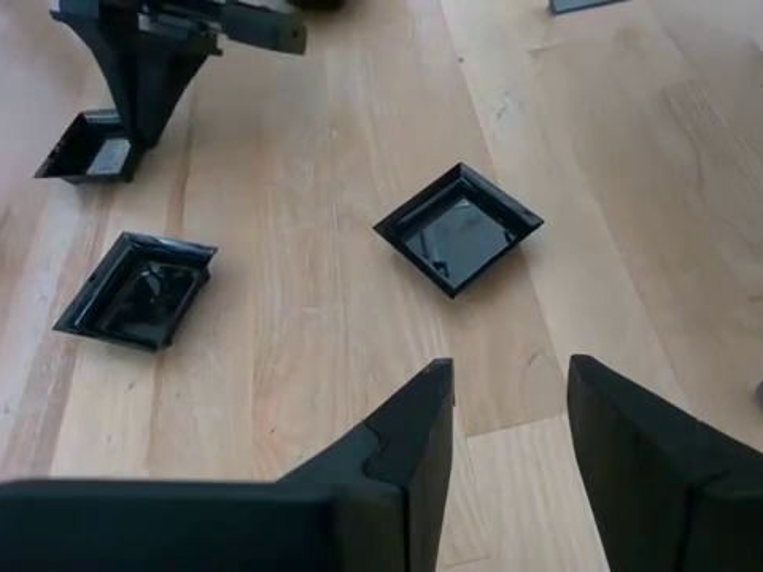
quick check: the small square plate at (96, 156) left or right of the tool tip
left
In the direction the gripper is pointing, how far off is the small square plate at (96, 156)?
0.25 m
